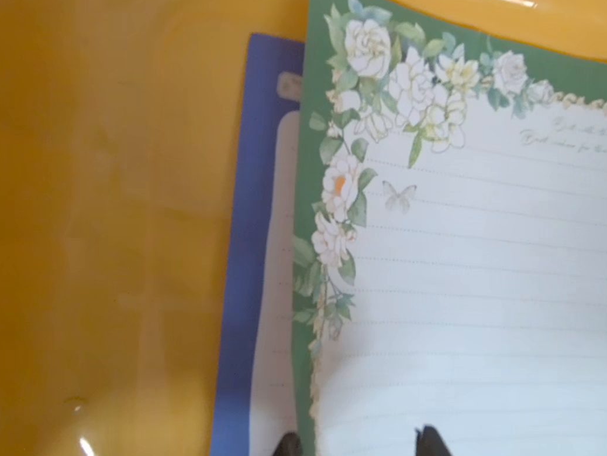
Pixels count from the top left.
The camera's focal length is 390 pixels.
Q: How far is the green-bordered stationery paper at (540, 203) beyond where the jaws currently end, along the gripper axis? Round it. Don't use digits.
A: Five centimetres
Q: Please say whether the green-bordered stationery paper lies to the right of the robot's hand. (yes/no)
A: Yes
